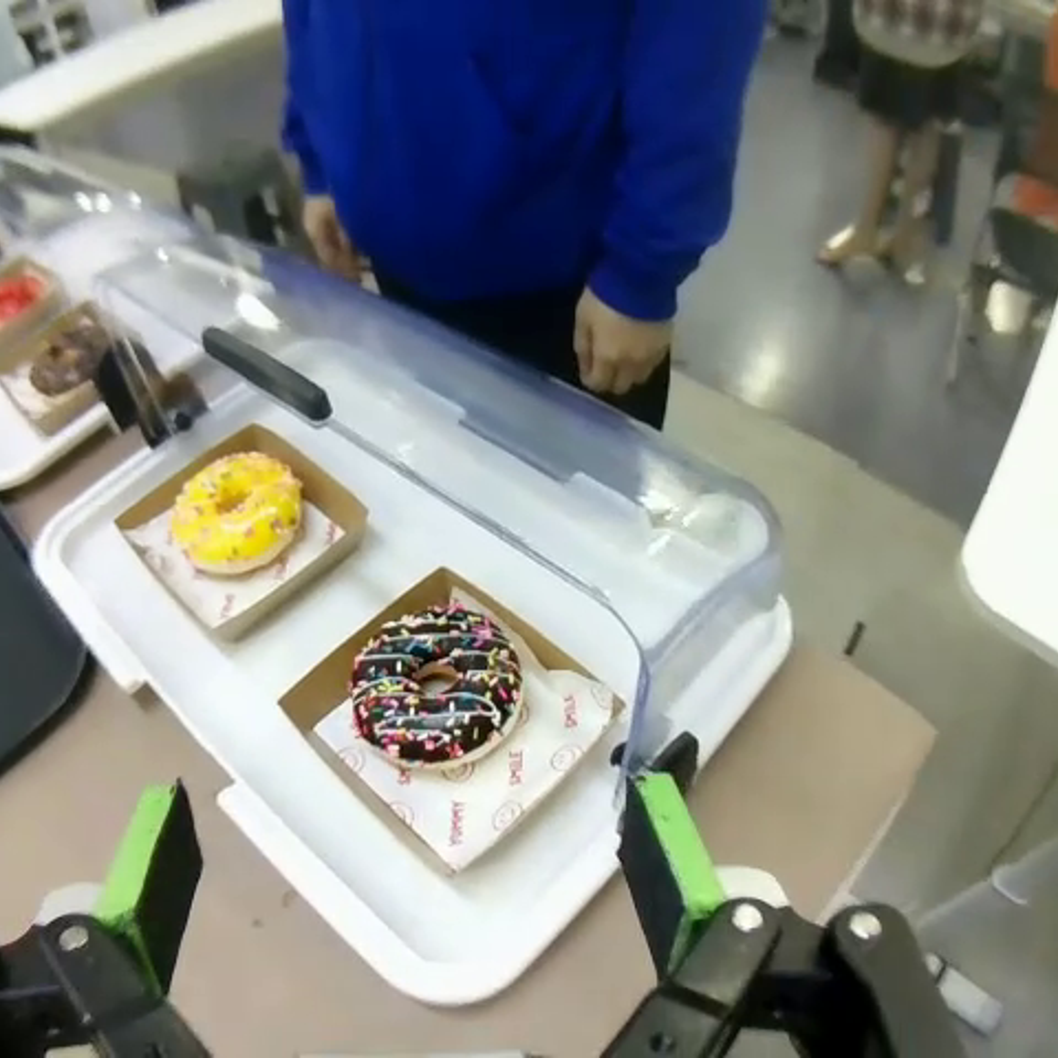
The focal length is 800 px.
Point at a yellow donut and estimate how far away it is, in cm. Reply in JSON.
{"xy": [234, 519], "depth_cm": 51.1}
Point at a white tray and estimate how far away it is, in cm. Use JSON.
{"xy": [446, 937], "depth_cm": 36.0}
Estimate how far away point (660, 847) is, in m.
0.11
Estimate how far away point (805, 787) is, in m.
0.40
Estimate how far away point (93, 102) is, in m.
1.38
